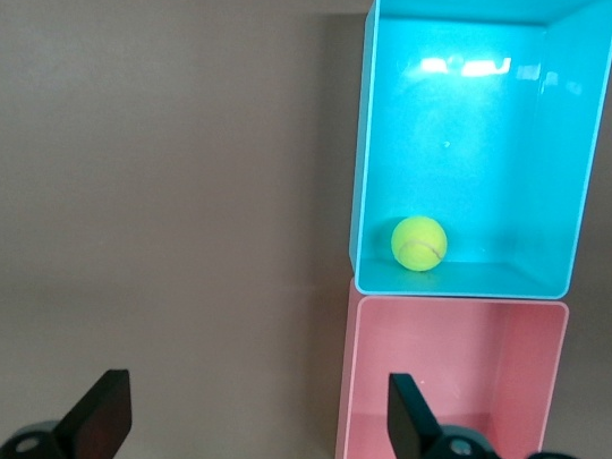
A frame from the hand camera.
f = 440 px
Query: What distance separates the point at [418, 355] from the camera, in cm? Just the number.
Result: 60.8
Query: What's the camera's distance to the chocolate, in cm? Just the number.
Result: Chocolate not visible
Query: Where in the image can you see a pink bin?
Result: [363, 404]
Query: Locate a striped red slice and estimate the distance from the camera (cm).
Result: Not in frame
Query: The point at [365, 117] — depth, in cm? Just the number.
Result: 46.5
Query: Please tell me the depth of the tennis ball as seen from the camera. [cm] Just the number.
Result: 51.2
